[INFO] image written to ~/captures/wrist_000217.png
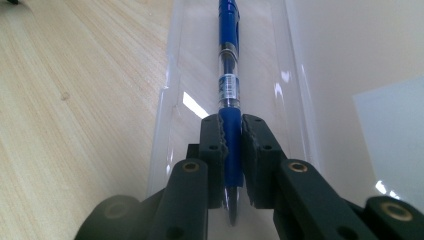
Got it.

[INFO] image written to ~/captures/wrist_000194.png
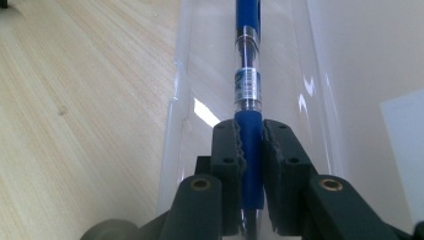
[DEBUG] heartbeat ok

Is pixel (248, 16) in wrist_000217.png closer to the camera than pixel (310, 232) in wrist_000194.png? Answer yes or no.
no
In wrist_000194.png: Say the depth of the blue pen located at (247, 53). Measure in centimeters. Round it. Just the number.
10
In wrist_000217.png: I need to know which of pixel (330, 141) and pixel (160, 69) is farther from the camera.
pixel (160, 69)
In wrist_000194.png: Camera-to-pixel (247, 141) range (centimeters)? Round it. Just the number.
9
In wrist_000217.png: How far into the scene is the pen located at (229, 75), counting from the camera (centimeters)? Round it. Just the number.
10
